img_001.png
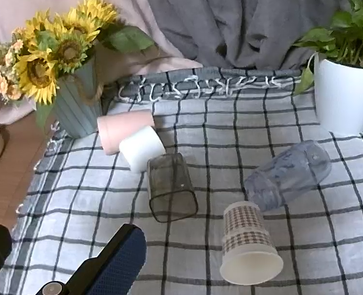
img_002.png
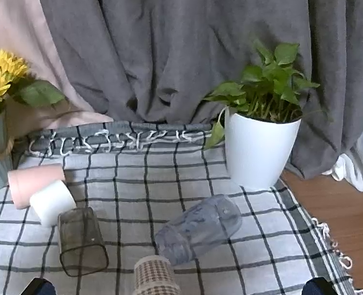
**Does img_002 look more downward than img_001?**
no

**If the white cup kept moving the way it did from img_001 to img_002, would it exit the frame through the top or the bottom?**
the bottom

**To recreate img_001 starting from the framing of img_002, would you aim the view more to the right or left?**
left

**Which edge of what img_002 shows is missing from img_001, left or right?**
right

